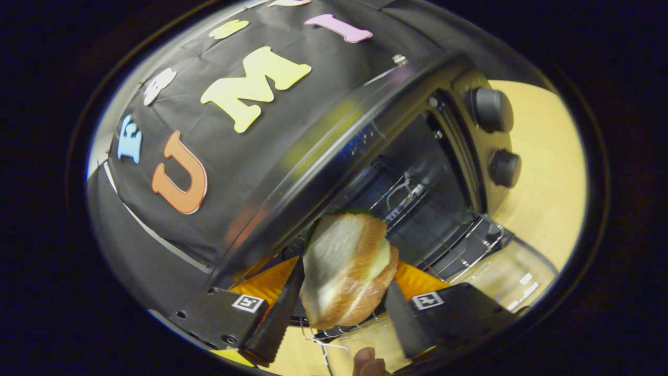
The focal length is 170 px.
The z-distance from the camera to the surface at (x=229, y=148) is 44.1 centimetres.
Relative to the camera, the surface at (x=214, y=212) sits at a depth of 48.7 centimetres.
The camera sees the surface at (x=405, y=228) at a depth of 24.8 centimetres.
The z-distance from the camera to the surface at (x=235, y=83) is 37.7 centimetres.
